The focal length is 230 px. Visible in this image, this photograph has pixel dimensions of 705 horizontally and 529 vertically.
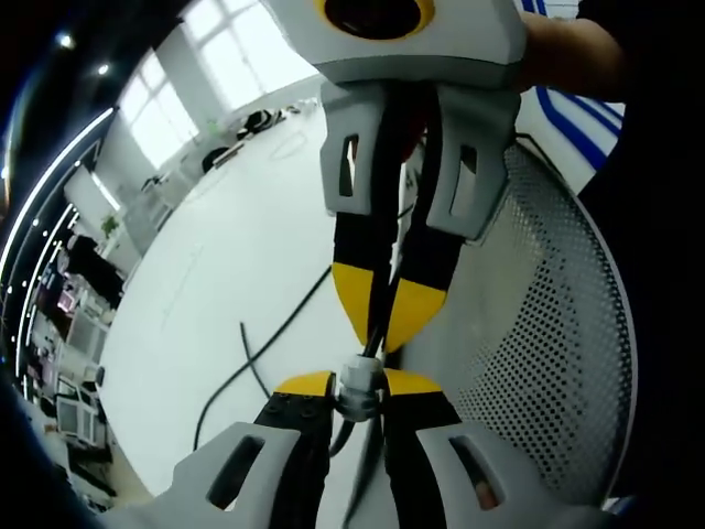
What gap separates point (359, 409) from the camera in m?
0.094

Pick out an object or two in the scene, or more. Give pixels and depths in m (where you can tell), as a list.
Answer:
- white perforated panel (551, 331): 0.219 m
- black cable (381, 325)

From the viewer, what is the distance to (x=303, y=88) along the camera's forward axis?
177.3 cm

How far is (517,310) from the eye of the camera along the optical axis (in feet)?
0.837

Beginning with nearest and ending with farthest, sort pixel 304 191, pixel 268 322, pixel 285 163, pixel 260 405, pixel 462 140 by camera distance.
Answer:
pixel 462 140 < pixel 260 405 < pixel 268 322 < pixel 304 191 < pixel 285 163

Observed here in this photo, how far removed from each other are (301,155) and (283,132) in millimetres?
464

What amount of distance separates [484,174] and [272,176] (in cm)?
74.8

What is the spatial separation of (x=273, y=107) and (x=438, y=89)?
2636mm

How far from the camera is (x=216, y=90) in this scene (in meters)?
1.721

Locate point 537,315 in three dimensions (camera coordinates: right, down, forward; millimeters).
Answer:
(242, 67, 238)

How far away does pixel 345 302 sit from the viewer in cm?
10.9

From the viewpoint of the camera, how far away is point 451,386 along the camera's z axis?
232 millimetres

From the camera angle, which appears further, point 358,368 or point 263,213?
point 263,213

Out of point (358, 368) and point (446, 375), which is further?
point (446, 375)

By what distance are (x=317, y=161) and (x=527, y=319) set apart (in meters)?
0.664

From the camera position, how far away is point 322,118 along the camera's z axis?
97.4 centimetres

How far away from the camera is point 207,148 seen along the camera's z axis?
1.273 metres

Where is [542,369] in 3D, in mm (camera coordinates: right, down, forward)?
(229, 127, 196)
